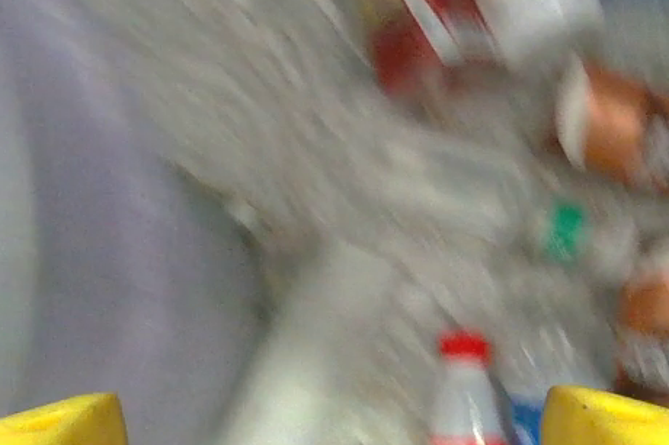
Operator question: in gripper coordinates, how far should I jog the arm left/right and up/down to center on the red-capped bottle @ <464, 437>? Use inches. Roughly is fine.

Move the gripper 3in to the right and 7in down.

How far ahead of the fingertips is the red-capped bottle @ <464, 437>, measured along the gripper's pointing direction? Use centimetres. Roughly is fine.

17cm along the approach axis.

